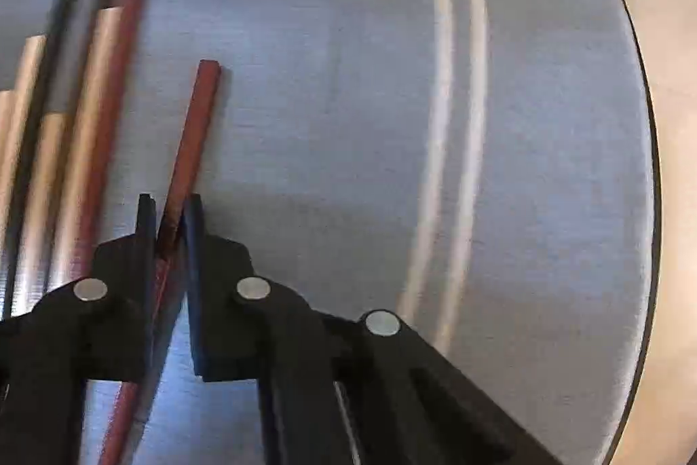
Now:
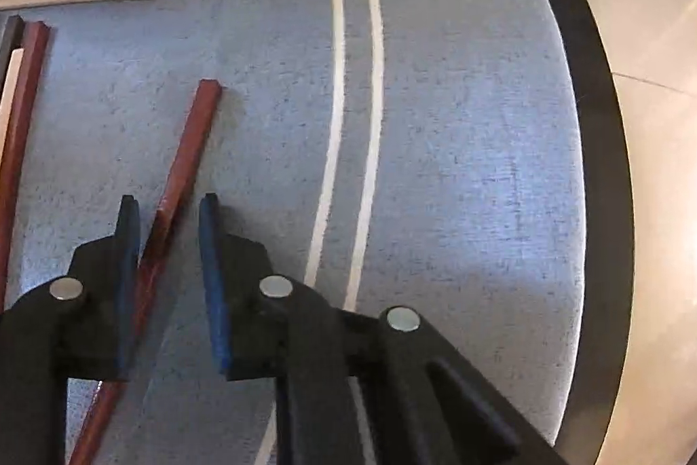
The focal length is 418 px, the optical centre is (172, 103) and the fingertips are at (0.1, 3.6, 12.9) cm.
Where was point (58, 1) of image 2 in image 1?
out of view
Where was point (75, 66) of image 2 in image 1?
[174, 30]
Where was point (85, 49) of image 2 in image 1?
[184, 12]
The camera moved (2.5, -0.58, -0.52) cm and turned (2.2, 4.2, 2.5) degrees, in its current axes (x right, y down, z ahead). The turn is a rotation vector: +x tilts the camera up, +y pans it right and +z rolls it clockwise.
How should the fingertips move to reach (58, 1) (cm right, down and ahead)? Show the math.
Match in image 1: out of view, so can't triangulate
Estimated depth ~ 16.1 cm
Right of the camera ~ -4.6 cm
Down from the camera ~ -4.1 cm
From the fingertips = (right, down, depth) - fingertips = (-4.6, -4.1, 16.1) - (0.1, 3.6, 12.9) = (-4.7, -7.7, 3.2) cm
If I closed now, would that point be between the fingertips? no
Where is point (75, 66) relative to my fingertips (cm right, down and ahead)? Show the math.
Match in image 1: (174, 30)
Lens distortion: small
Corrected for the turn = (174, 30) rotated by (-2.2, -4.2, -2.5) degrees = (141, 47)
Shift in x = 141 - 75 = 66 px
Pixels from centre = 141 - 172 = -31 px
Depth = (focal length * move right - pixels from centre * move ahead) / shift = (418 * 2.5 - (-31) * (-0.52)) / 66 = (1045 - 16.12) / 66 = 1028.88 / 66 = 15.6 cm
Right of the camera = (x - centre x) * depth / focal length = (75 - 172) * 15.6 / 418 = -3.6 cm
Down from the camera = (y - centre y) * depth / focal length = (66 - 103) * 15.6 / 418 = -1.4 cm
From the fingertips = (right, down, depth) - fingertips = (-3.6, -1.4, 15.6) - (0.1, 3.6, 12.9) = (-3.7, -5.0, 2.7) cm
If I closed now, would that point be between the fingertips? no
